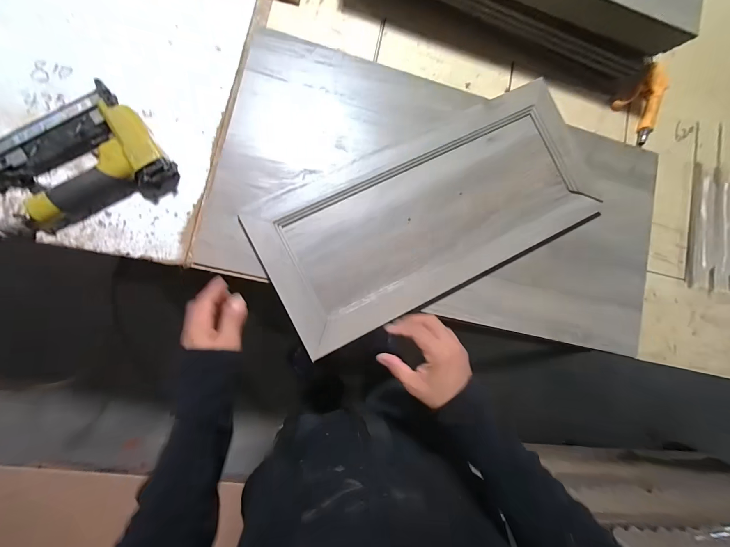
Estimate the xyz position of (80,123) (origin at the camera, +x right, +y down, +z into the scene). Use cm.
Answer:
(-36.3, -19.1, 39.4)

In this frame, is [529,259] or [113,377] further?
[113,377]

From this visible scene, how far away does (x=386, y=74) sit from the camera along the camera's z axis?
0.491 metres

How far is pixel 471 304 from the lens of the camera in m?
0.491

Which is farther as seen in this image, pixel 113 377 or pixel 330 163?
pixel 113 377

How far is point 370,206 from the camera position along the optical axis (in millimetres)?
463

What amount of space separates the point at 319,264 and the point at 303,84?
0.901ft

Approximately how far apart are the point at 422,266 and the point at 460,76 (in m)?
0.327

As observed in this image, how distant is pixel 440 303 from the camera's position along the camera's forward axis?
1.590 feet

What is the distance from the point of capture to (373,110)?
19.00 inches

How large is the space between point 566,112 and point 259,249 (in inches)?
22.03

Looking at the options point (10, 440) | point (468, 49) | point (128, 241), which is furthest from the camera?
point (10, 440)

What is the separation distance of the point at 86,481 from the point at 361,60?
63.03 inches

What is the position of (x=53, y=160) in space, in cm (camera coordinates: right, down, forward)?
(-40.7, -14.7, 40.3)

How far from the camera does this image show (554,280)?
514 mm

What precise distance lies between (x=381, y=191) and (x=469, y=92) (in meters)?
0.230

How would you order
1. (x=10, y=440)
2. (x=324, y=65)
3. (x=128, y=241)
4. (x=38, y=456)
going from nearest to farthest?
(x=128, y=241) → (x=324, y=65) → (x=38, y=456) → (x=10, y=440)

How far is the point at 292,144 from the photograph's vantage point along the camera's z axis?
46.1cm

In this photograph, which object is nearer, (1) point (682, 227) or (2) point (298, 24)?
(2) point (298, 24)

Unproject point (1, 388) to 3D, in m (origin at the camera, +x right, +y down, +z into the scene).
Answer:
(-1.359, 0.429, 1.155)

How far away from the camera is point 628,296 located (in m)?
0.531

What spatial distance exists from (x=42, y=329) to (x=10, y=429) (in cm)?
38.8

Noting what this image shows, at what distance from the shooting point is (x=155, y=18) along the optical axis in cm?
44.0
